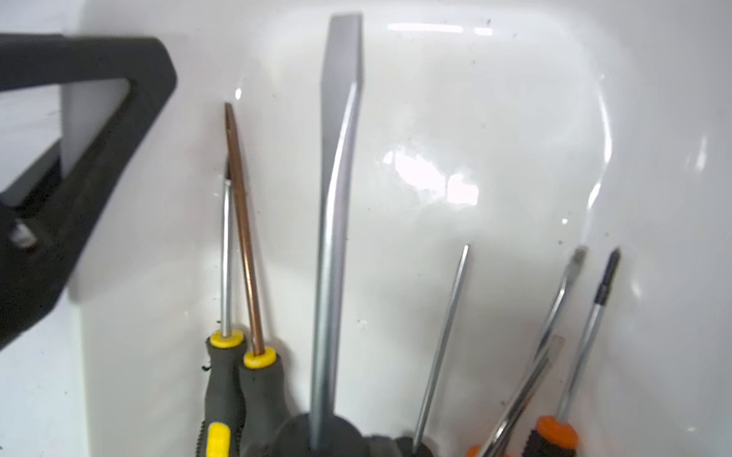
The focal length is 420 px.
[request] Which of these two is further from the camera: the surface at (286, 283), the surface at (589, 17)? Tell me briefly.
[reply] The surface at (286, 283) is deeper.
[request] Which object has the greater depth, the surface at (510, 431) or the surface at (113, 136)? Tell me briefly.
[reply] The surface at (510, 431) is the farther one.
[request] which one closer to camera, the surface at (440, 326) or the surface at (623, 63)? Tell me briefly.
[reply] The surface at (623, 63) is closest.
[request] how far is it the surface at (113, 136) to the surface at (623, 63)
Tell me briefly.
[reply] approx 14.5 cm
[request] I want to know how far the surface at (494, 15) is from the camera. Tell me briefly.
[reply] The surface at (494, 15) sits about 13.3 cm away.
